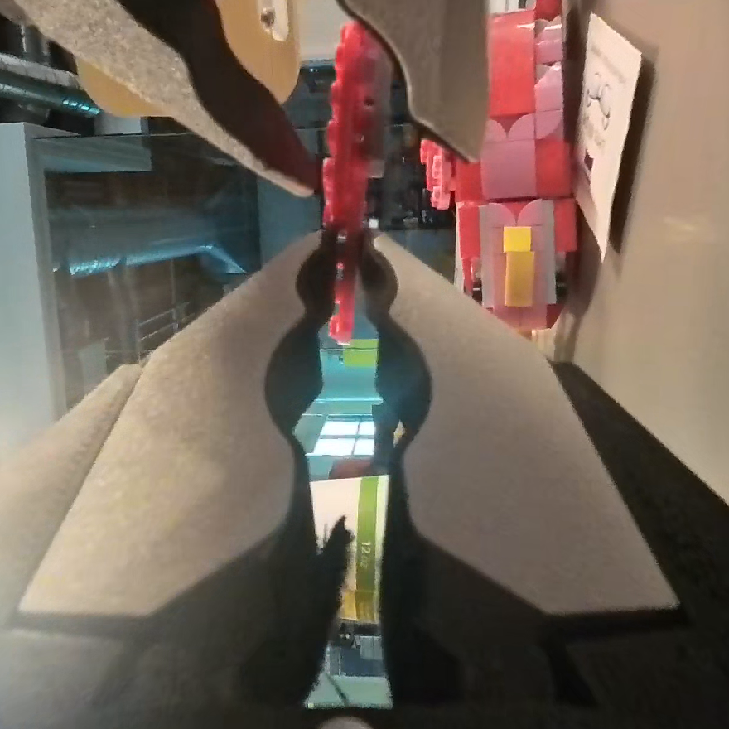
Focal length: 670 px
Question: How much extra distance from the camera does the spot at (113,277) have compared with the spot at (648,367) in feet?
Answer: 15

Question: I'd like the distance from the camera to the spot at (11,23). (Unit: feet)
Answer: 11

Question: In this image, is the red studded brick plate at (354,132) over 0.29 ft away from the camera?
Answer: yes

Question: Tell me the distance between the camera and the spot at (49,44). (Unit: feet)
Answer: 11

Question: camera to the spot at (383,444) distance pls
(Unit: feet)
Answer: 14

